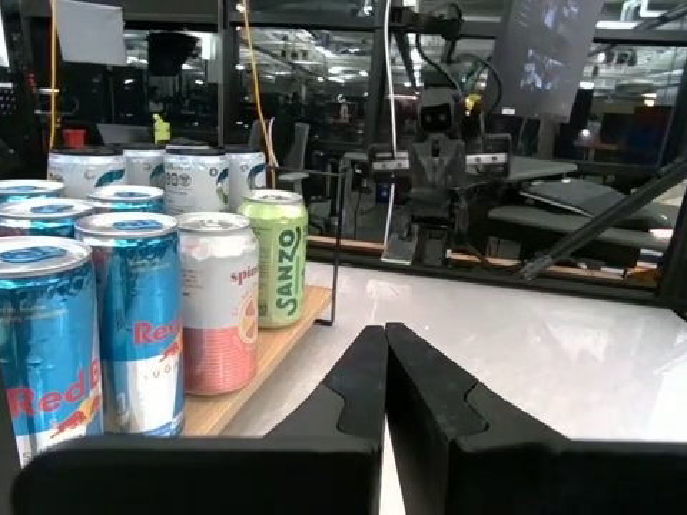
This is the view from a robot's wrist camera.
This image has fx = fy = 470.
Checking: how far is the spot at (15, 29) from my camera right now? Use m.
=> 3.010 m.
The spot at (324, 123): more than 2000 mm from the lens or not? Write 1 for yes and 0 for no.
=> 1
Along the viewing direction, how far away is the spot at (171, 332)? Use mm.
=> 252 mm.
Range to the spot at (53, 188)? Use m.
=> 0.321 m.
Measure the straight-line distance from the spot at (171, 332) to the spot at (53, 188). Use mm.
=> 158 mm.
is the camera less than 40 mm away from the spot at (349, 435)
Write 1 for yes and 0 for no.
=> 0
